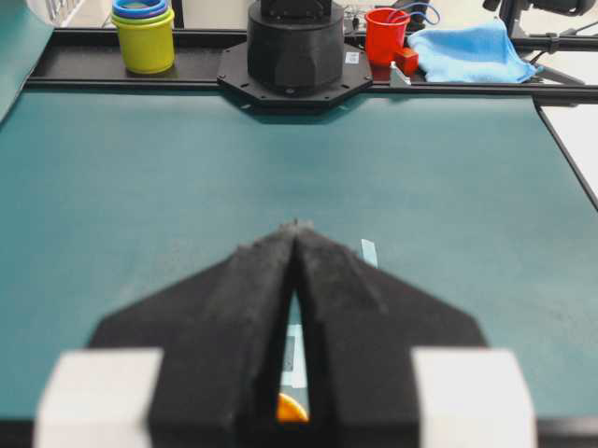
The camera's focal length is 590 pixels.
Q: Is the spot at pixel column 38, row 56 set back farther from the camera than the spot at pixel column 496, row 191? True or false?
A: true
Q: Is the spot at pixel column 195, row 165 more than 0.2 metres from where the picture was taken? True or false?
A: true
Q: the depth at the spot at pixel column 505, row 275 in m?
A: 0.450
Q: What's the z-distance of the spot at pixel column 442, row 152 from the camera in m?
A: 0.588
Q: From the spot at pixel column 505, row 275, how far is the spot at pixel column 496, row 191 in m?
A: 0.114
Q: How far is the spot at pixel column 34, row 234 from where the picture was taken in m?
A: 0.486
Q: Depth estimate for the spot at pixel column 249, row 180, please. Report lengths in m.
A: 0.547
